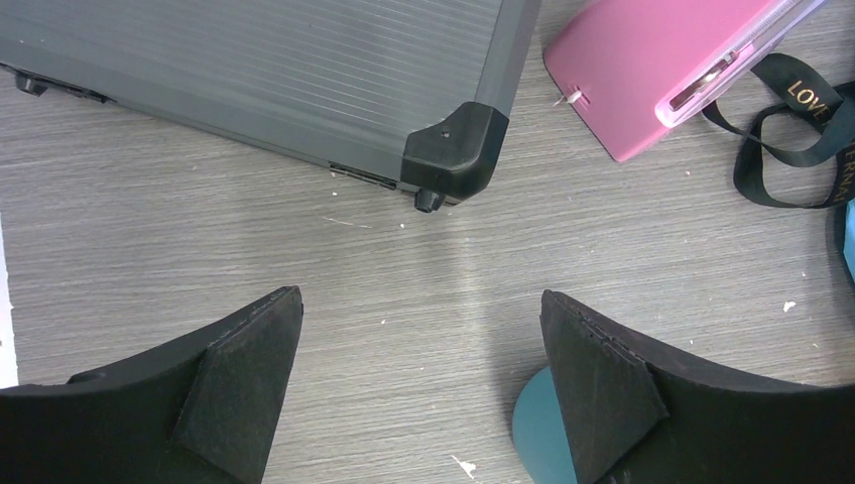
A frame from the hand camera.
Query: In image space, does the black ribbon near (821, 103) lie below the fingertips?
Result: No.
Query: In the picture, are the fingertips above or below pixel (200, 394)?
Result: The fingertips appear above pixel (200, 394) in the picture.
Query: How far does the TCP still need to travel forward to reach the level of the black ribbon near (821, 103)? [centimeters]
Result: Close to 21 cm.
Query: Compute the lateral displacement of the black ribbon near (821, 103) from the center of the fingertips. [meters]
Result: Looks like 0.30 m right.
